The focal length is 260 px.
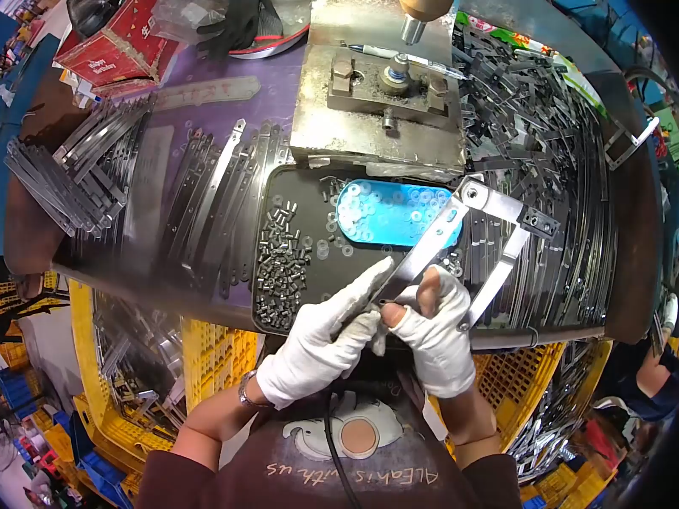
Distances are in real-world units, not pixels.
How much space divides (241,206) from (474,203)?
306 millimetres

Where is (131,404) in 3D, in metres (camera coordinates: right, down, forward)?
(-0.668, 0.513, 0.547)

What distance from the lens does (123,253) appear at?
34.8cm

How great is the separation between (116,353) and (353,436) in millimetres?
670

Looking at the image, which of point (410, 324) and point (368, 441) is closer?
point (410, 324)

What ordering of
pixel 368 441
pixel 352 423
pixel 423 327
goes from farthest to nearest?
pixel 352 423 > pixel 368 441 > pixel 423 327

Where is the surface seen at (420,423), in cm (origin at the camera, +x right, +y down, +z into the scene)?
(11.2, 22.2, 28.0)

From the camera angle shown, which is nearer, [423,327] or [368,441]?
[423,327]

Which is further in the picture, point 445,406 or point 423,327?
point 445,406

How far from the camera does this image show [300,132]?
229mm

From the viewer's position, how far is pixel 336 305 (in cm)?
19.7

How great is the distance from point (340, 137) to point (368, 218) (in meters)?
0.099

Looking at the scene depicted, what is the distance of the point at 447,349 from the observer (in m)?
0.190

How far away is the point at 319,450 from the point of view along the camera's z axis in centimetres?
20.1

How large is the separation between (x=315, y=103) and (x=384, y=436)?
0.350 meters

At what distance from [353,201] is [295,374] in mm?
191

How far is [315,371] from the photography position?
0.649ft

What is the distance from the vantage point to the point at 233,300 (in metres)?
0.363

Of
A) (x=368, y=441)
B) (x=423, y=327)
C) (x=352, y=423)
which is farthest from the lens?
(x=352, y=423)

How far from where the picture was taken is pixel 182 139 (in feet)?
1.127

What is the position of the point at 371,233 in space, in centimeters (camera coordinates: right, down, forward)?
(3.7, -2.4, 29.5)

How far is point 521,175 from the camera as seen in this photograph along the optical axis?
0.374 m

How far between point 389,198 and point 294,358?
0.659 ft
